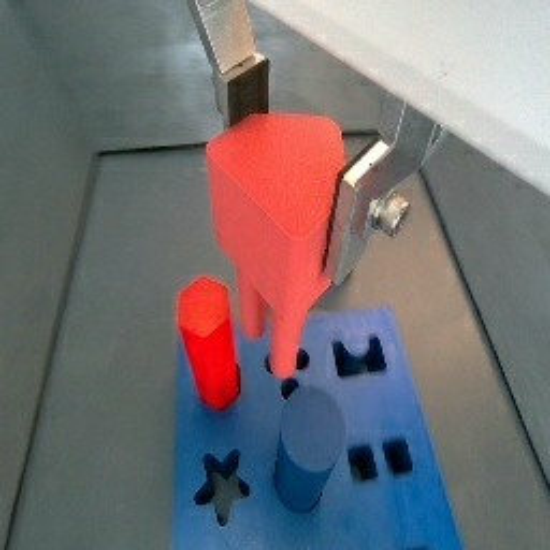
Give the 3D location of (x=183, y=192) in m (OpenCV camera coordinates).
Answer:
(-0.131, -0.098, 0.517)

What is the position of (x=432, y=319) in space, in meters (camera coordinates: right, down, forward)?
(0.205, 0.039, 0.418)

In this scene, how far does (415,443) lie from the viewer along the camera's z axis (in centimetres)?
30.0

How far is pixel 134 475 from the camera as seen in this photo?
1.085ft

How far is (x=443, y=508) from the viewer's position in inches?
10.85

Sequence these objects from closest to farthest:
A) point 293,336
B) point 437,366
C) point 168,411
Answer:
point 293,336 < point 168,411 < point 437,366

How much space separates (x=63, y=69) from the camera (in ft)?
1.725

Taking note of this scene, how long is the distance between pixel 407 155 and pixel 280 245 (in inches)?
1.81

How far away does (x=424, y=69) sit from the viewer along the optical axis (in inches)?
2.50

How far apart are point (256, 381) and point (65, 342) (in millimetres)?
241

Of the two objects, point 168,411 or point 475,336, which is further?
point 475,336

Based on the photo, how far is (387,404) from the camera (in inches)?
12.44

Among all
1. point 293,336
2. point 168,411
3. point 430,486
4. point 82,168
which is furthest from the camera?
point 82,168

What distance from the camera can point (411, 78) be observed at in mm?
66

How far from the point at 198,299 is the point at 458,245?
15.00 inches

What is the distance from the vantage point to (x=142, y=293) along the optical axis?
43.1cm

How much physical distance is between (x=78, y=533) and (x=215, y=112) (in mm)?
463

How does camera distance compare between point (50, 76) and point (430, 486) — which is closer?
point (430, 486)

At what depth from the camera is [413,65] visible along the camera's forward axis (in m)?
0.065

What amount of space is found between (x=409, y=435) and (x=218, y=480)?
0.182 m

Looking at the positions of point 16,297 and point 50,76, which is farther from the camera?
point 50,76

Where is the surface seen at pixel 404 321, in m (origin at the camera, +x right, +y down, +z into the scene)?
(0.169, 0.041, 0.417)

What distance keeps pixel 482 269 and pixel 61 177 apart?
57.9 centimetres
